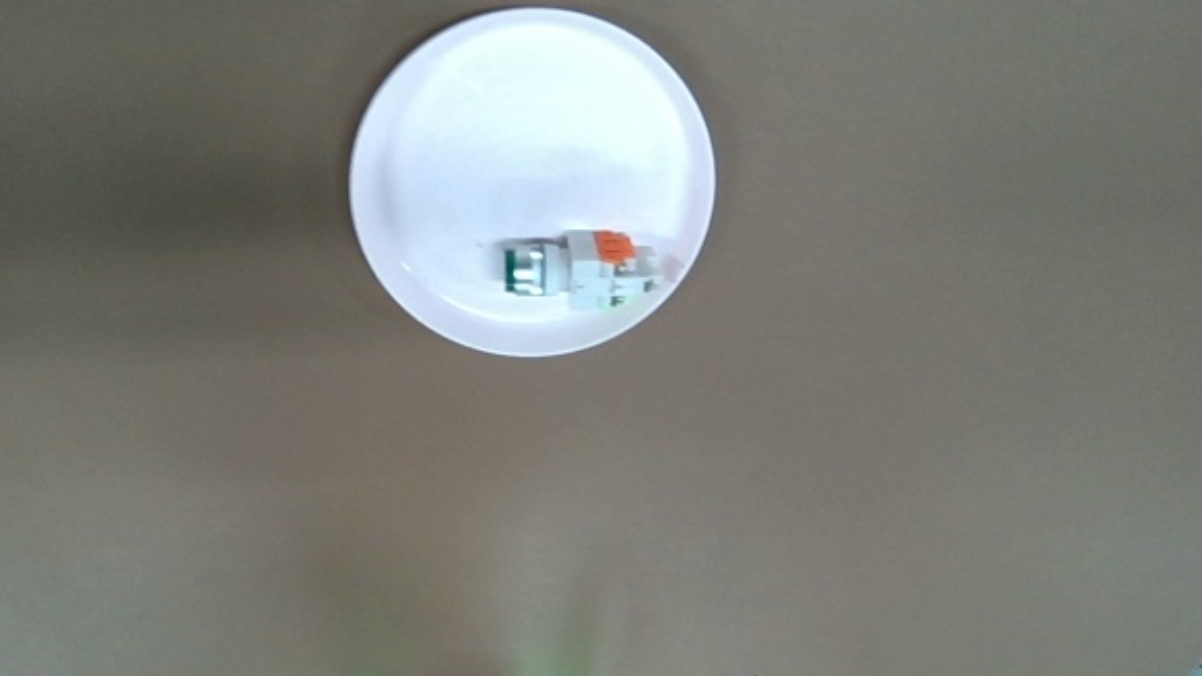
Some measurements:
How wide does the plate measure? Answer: The plate is roughly 184 millimeters across.
